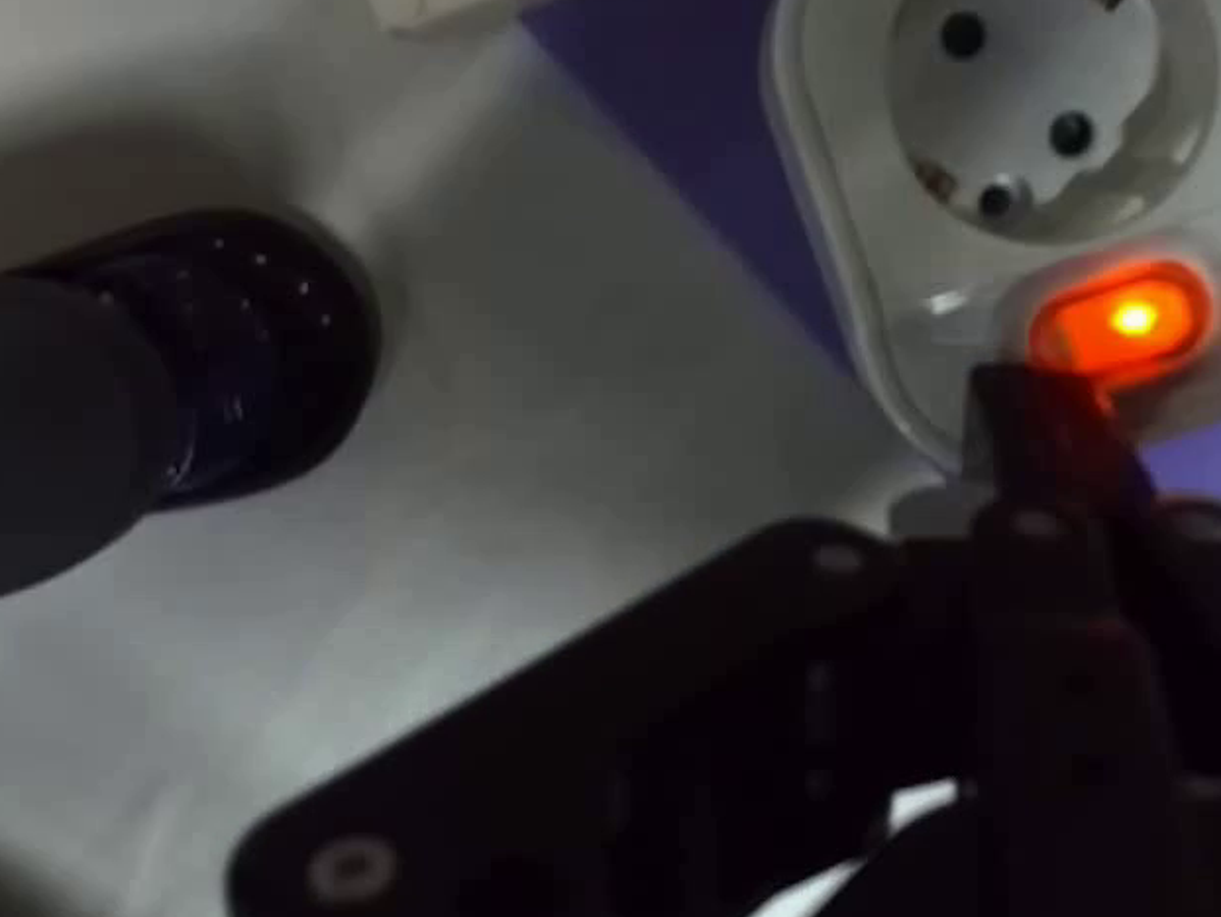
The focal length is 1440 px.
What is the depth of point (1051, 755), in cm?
9.0
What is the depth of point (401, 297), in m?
0.204
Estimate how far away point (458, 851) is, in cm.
8.7
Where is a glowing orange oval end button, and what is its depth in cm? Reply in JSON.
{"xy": [1133, 315], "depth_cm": 17.1}
